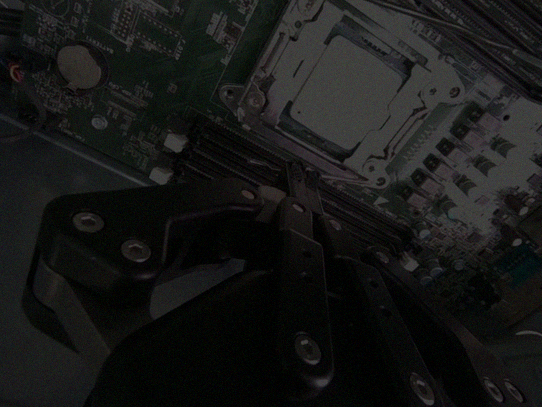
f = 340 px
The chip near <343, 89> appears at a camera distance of fifteen centimetres.
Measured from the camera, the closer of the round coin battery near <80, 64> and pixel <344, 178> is the round coin battery near <80, 64>.
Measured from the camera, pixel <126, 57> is sixteen centimetres away.
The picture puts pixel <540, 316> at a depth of nineteen centimetres.
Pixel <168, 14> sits fifteen centimetres from the camera.
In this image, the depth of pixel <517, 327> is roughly twenty centimetres.
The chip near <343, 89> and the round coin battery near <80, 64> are twelve centimetres apart.
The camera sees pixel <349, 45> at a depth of fourteen centimetres.
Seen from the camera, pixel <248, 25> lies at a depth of fifteen centimetres.
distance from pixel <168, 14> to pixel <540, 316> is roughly twenty-five centimetres
